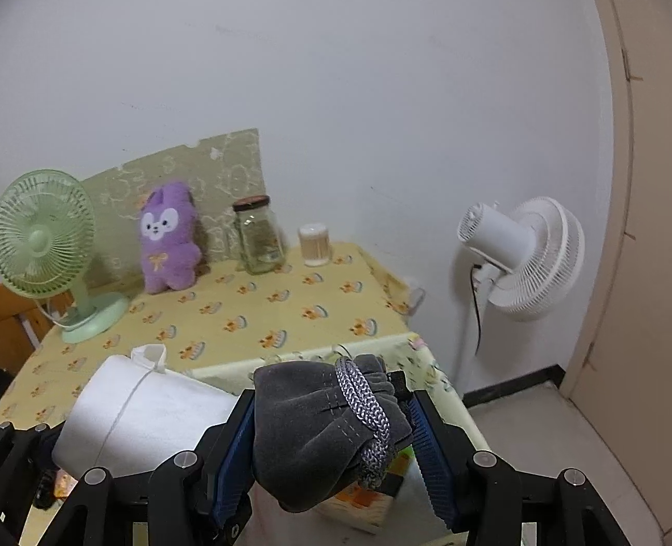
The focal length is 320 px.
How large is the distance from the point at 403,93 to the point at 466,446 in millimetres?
704

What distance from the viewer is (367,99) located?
23.95 inches

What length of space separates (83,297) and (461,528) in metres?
0.678

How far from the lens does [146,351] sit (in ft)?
0.438

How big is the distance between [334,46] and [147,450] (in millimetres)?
715

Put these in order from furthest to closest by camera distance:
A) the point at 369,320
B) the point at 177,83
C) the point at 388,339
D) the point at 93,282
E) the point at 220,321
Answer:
the point at 93,282
the point at 177,83
the point at 220,321
the point at 369,320
the point at 388,339

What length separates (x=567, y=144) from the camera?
0.692m

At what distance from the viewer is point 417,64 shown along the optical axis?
586 millimetres

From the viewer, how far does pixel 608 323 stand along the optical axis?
796 millimetres

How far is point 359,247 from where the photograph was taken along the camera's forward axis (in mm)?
721

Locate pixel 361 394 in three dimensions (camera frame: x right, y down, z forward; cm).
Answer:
(0.8, 3.7, 9.2)

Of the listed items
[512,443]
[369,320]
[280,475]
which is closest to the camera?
[280,475]

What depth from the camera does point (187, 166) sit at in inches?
23.65

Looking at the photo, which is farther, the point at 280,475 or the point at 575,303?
the point at 575,303

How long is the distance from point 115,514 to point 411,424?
9.6cm

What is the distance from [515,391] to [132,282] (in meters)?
1.370

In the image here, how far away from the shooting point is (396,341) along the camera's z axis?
0.718ft

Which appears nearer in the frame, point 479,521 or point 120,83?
point 479,521

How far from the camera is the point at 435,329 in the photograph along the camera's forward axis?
2.854 feet

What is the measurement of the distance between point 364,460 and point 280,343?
31.6 centimetres

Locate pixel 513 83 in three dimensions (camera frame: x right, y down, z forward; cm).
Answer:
(44.0, -49.9, 61.5)

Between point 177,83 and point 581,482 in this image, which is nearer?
point 581,482

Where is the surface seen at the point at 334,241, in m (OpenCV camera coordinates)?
(-0.003, -0.071, 0.718)
